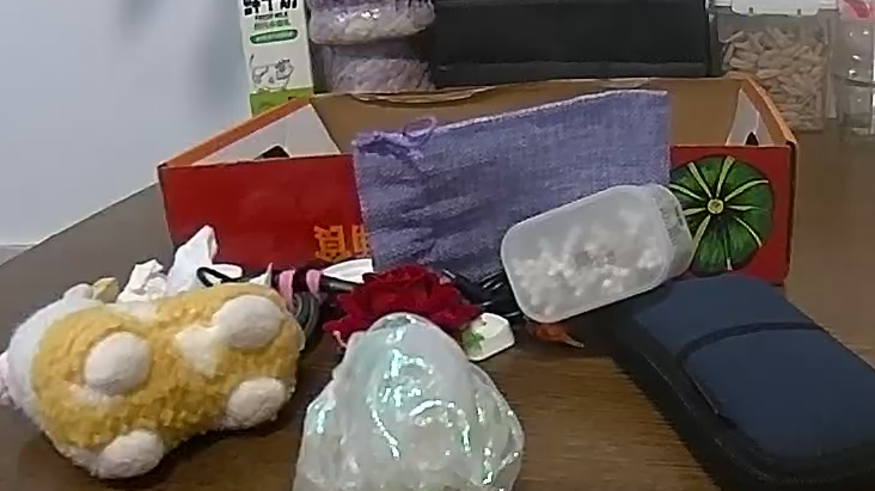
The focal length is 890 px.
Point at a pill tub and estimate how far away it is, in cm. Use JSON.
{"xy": [594, 252], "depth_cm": 34.0}
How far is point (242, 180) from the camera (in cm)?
43.9
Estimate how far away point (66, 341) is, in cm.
28.2
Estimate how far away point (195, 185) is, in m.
0.445
